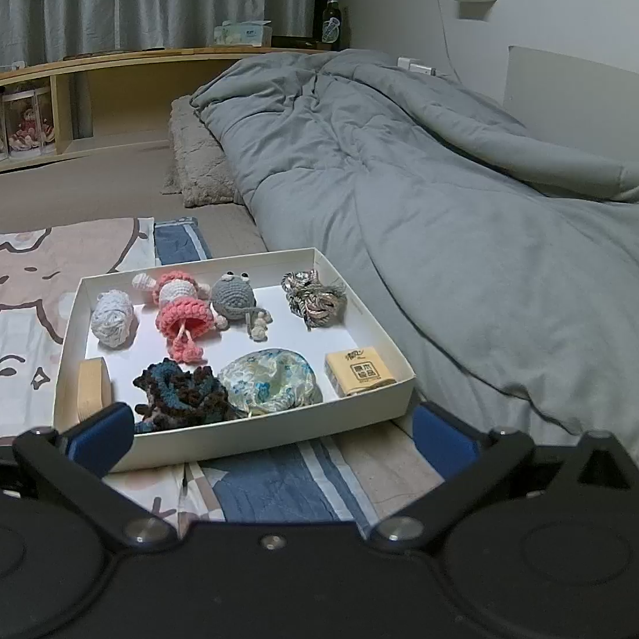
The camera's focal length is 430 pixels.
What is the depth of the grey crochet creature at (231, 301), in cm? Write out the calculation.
True size: about 6.9 cm
Edge pixels: (211, 296), (267, 312)
Size in the image = sqrt((267 - 211)^2 + (312 - 296)^2) = 58 px
Depth = focal length * true size / size in the image = 430 * 6.9 / 58 = 51.2 cm
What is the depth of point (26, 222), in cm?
79.5
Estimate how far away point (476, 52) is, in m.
0.878
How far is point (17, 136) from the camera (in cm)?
113.0
